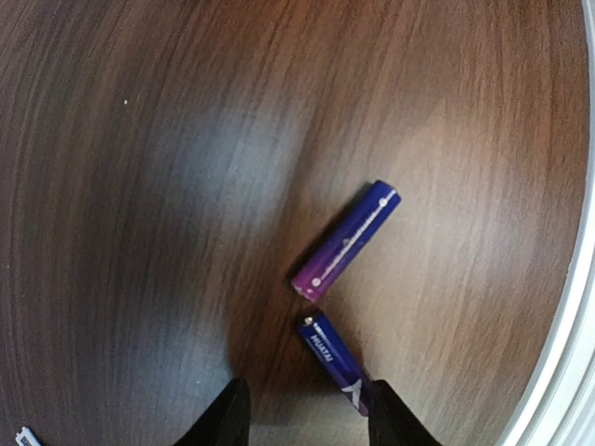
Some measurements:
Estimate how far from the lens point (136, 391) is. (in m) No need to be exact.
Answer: Approx. 0.10 metres.
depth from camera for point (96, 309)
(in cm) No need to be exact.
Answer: Approx. 10 centimetres.
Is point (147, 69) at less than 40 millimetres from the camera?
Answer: No.
